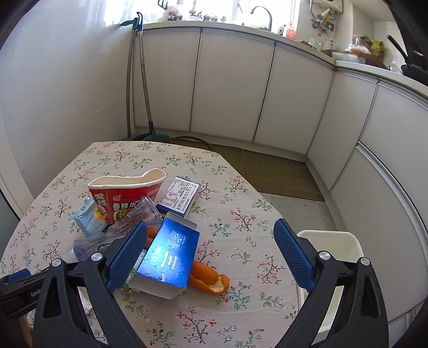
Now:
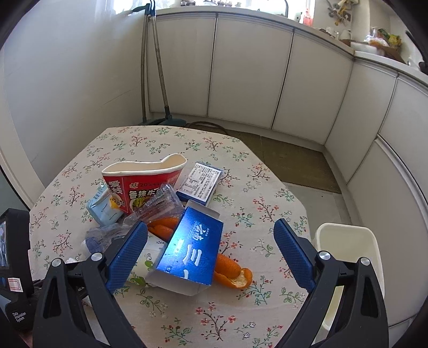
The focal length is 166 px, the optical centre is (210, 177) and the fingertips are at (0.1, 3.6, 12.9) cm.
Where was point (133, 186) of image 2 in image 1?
[116, 199]
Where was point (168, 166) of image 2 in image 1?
[148, 181]
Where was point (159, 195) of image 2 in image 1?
[139, 207]
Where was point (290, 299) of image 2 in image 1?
[269, 304]
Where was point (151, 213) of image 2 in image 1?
[132, 223]
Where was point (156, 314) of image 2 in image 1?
[140, 318]
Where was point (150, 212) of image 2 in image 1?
[131, 222]
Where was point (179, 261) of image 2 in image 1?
[157, 266]
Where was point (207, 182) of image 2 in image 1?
[186, 195]
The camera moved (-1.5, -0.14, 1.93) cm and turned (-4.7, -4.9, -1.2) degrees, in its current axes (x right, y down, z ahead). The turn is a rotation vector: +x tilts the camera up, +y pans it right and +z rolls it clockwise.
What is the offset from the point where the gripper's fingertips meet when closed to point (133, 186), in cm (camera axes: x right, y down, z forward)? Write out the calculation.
Same point in image 1: (116, 199)
Lens distortion: too large to triangulate
Estimated depth ~ 19.8 cm
Right of the camera ~ -10.0 cm
Down from the camera ~ 1.2 cm
From the fingertips = (right, down, depth) - fingertips = (-10.0, 1.2, 19.8) - (0.1, 3.6, 12.9) = (-10.1, -2.4, 6.9) cm
Would the fingertips close on that exact spot? no
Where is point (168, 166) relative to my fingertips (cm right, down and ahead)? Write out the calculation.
Same point in image 1: (148, 181)
Lens distortion: small
Corrected for the turn = (148, 181) rotated by (4.7, 4.9, 1.2) degrees = (164, 166)
Parallax in x = 164 - 168 = -4 px, too small to triangulate
Estimated depth ~ 22.2 cm
Right of the camera ~ -5.8 cm
Down from the camera ~ -1.4 cm
From the fingertips = (right, down, depth) - fingertips = (-5.8, -1.4, 22.2) - (0.1, 3.6, 12.9) = (-5.9, -5.0, 9.3) cm
Would the fingertips close on that exact spot? no
